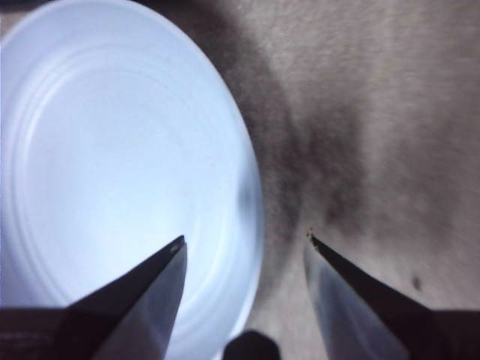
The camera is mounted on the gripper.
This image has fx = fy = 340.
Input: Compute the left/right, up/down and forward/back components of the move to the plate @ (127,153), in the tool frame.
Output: left by 6.3 centimeters; up by 2.0 centimeters; forward by 6.8 centimeters
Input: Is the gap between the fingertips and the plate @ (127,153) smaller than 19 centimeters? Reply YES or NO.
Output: YES
